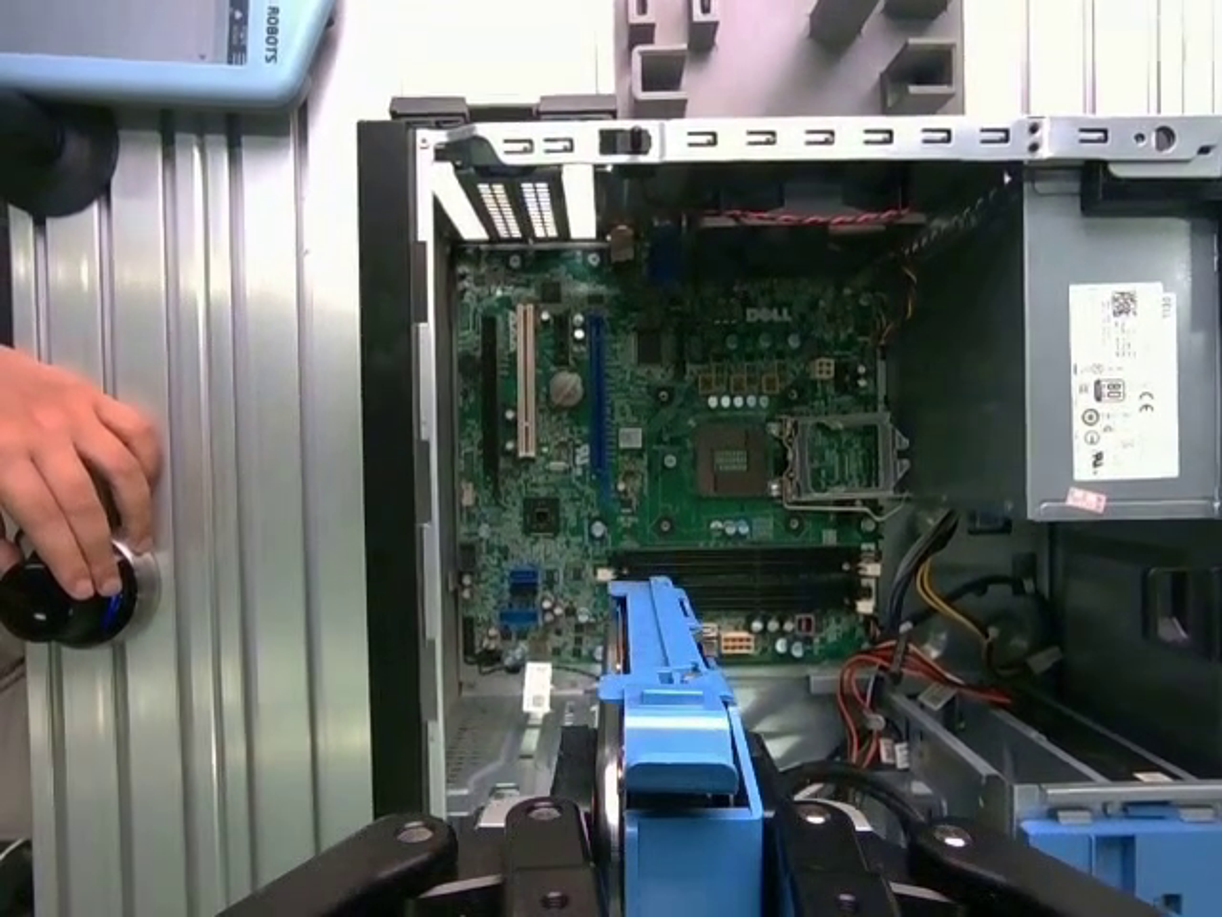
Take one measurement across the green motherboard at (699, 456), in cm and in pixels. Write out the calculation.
Real size ~ 24.3 cm
Endpoints: (459, 456), (890, 456)
Apparent size = 890 - 459 = 431 px
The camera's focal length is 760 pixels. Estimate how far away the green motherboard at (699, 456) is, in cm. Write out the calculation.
Distance = focal length * real size / apparent size = 760 * 24.3 / 431 = 42.8 cm
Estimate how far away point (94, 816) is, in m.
0.458
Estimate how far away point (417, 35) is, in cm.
45.0
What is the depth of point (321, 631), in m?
0.458
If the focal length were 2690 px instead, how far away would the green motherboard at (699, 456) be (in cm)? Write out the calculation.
Distance = focal length * real size / apparent size = 2690 * 24.3 / 431 = 151.7 cm
